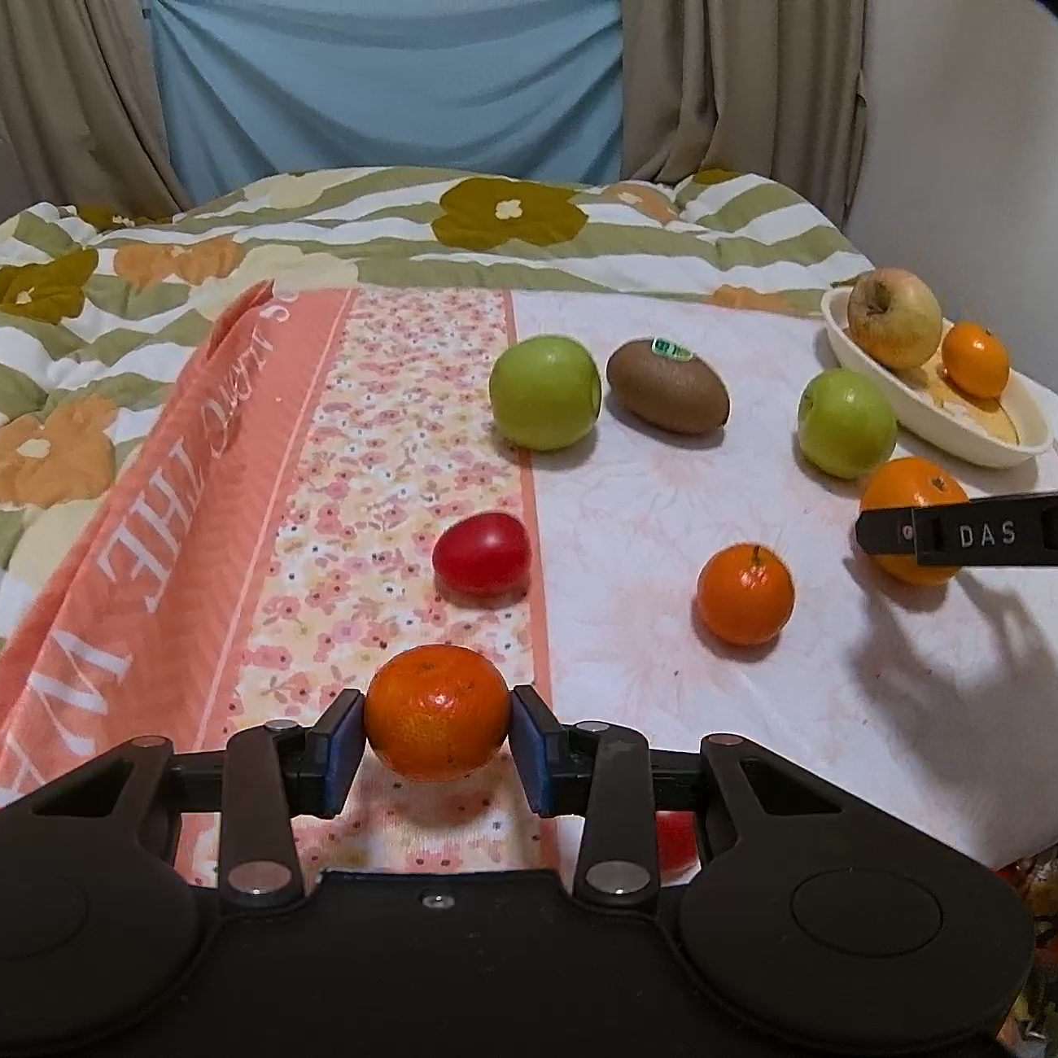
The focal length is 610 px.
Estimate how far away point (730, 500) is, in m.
0.254
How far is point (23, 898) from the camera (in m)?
0.048
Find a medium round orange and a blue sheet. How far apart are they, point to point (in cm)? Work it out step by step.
Medium round orange: pixel (437, 710), depth ≈ 13.9 cm
Blue sheet: pixel (265, 86), depth ≈ 111.7 cm
Offset across the image ≈ 130.0 cm
Depth offset = 111.7 - 13.9 = 97.8 cm
Distance = sqrt(offset across the image^2 + depth offset^2) = sqrt(130.0^2 + 97.8^2) = 162.7 cm
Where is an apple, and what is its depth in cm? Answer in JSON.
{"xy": [844, 413], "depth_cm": 23.5}
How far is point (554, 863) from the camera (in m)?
0.160
